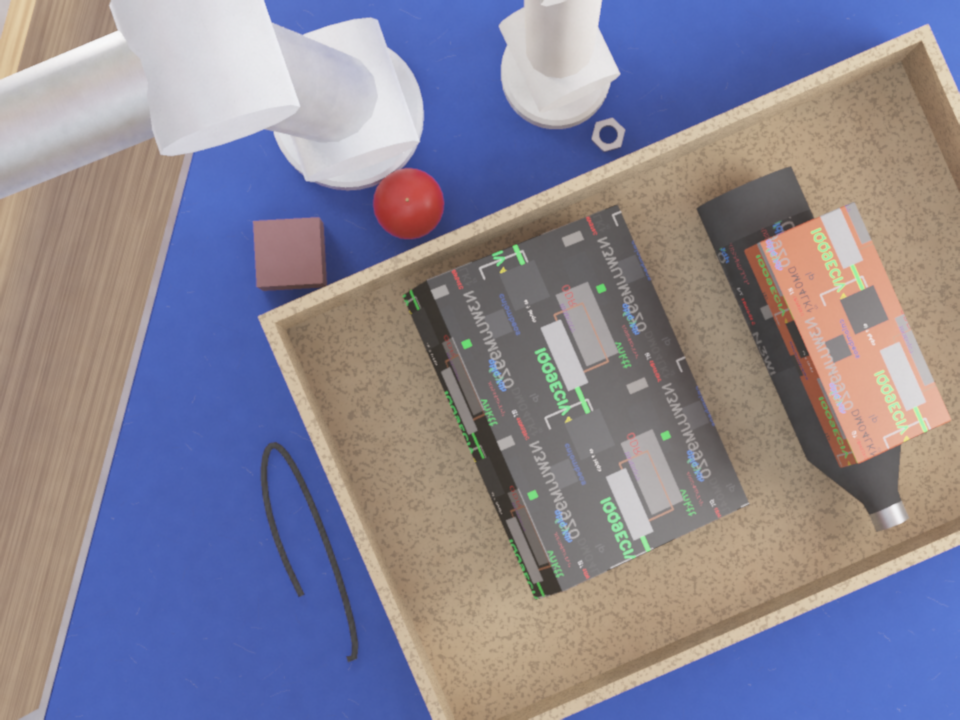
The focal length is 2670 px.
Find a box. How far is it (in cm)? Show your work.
Pixel: (575, 401)
Opposite edges: (508, 247), (642, 553)
Apparent size = √((642 - 508)² + (553 - 247)²) = 334 px
True size ≈ 27.5 cm
Distance from the camera = focal length · true size / apparent size = 2670 · 27.5 / 334 = 219.8 cm
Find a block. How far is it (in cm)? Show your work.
Pixel: (290, 254)
Opposite edges: (288, 219), (292, 288)
Apparent size = √((292 - 288)² + (288 - 219)²) = 69 px
True size ≈ 5.9 cm
Distance from the camera = focal length · true size / apparent size = 2670 · 5.9 / 69 = 228.3 cm
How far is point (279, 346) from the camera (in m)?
2.187
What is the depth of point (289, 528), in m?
2.301
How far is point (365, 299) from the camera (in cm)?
230.5
